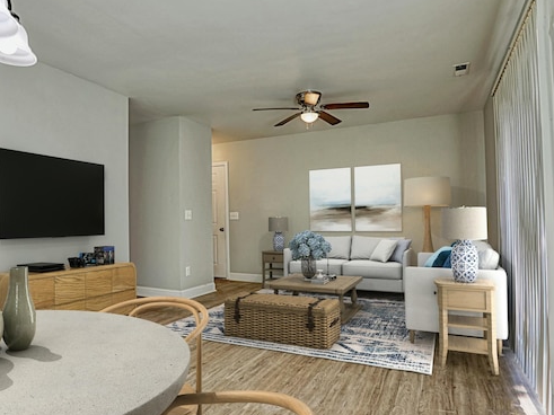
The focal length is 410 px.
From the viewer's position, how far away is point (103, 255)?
3.92 metres

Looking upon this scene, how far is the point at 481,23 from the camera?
123 inches

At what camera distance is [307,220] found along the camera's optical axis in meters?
6.83

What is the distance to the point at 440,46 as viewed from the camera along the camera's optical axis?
356 centimetres

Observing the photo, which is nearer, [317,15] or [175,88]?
[317,15]

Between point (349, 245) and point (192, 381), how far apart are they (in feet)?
12.9

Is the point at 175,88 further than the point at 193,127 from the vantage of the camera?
No

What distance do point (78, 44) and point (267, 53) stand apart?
159 centimetres

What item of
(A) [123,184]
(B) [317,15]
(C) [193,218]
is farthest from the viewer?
(C) [193,218]

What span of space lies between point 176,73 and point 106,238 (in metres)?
1.89

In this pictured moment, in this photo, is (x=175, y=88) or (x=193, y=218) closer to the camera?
(x=175, y=88)

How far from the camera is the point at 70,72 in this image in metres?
3.86

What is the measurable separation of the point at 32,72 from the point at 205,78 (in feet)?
5.27

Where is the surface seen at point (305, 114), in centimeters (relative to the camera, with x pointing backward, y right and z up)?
(-464, 31, 106)

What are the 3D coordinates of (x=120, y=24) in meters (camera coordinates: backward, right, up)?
(-2.94, -1.17, 1.36)

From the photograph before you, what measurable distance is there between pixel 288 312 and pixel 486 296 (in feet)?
4.94

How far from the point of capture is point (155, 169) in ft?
18.8

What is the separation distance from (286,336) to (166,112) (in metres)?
3.40

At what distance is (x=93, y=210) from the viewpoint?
4.02m

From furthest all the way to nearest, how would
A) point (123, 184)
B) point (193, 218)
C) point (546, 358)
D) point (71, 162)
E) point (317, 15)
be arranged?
point (193, 218) > point (123, 184) > point (71, 162) > point (317, 15) > point (546, 358)

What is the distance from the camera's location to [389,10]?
292 cm

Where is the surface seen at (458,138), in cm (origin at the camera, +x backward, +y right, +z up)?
(-595, 257, 99)

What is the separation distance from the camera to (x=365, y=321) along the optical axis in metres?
4.24
